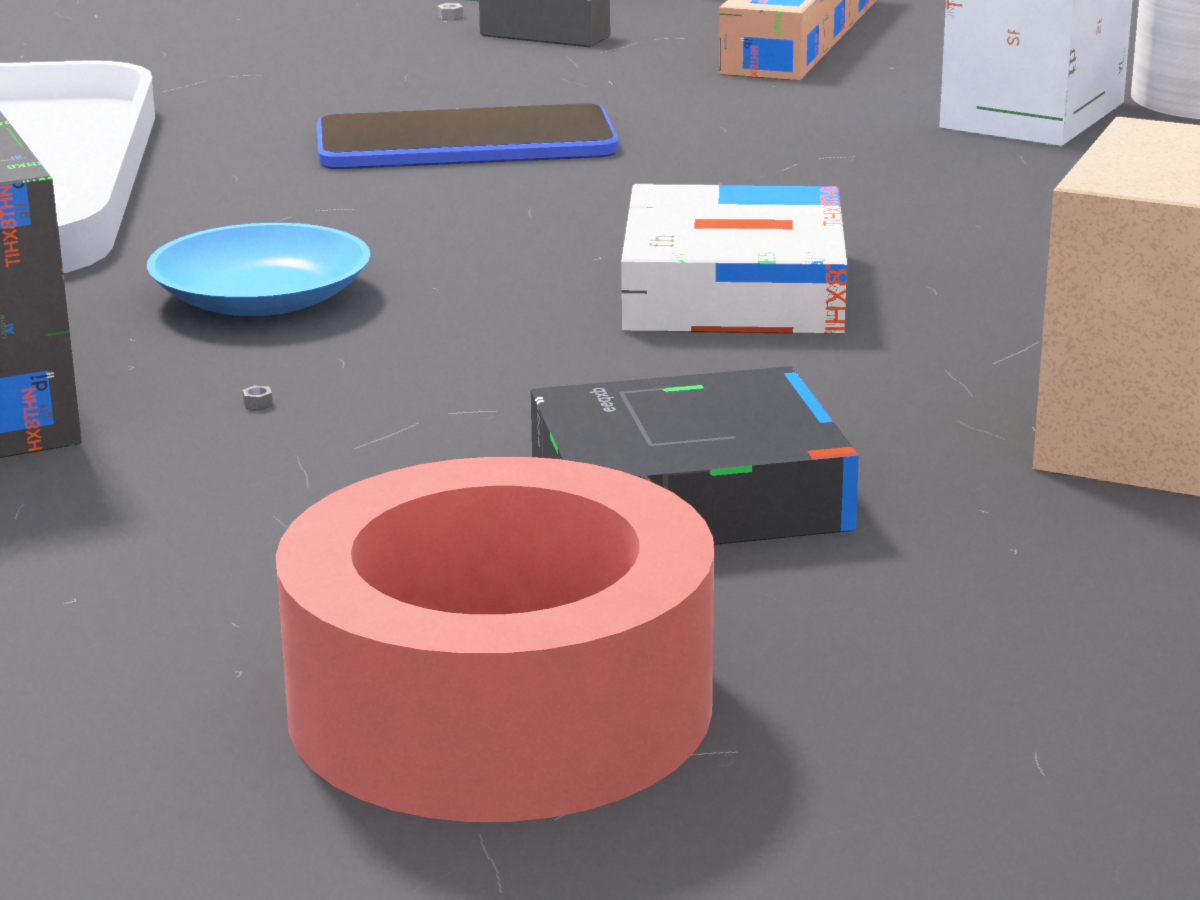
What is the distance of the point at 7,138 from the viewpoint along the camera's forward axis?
0.792 metres

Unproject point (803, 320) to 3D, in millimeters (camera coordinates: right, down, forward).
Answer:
(77, -49, 878)

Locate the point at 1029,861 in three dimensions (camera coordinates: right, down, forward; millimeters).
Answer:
(104, 99, 560)

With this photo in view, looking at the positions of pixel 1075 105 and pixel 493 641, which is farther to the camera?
pixel 1075 105

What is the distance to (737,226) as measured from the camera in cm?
90.6

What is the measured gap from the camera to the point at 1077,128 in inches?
43.84

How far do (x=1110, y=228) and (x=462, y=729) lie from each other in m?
0.284

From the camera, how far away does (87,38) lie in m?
1.308

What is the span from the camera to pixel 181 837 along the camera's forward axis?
0.573 m

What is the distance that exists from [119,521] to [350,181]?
0.357 meters

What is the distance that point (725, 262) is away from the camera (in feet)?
2.855

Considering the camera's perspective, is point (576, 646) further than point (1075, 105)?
No

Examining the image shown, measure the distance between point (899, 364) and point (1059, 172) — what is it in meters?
0.253

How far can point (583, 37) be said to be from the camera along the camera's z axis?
4.191 ft

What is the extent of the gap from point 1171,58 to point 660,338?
39.6 cm

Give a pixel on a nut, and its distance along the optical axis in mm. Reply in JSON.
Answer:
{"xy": [257, 397], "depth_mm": 816}

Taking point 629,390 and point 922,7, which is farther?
point 922,7

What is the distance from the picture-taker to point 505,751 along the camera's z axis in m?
0.569
